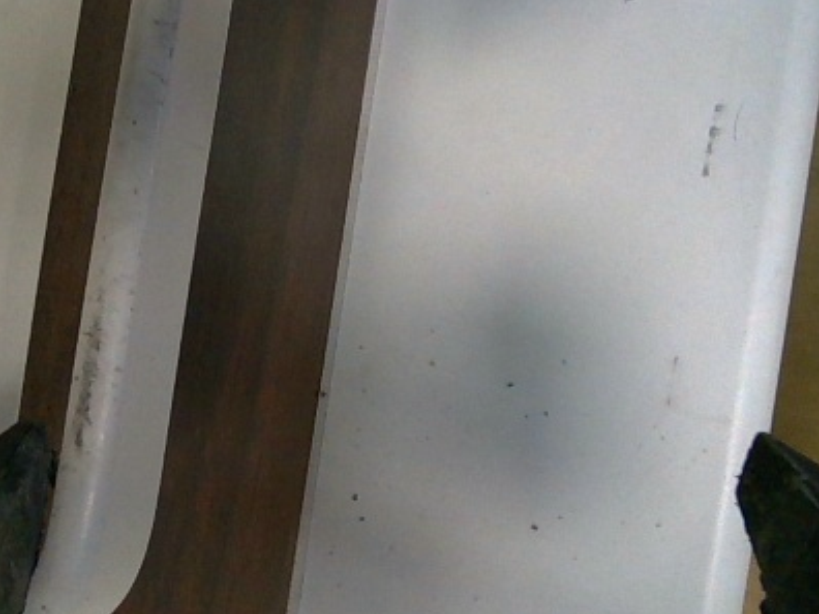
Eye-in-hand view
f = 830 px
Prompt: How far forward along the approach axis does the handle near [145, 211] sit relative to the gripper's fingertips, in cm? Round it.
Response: Around 1 cm

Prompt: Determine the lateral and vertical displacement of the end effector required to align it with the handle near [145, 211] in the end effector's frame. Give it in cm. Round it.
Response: Left by 3 cm / up by 3 cm

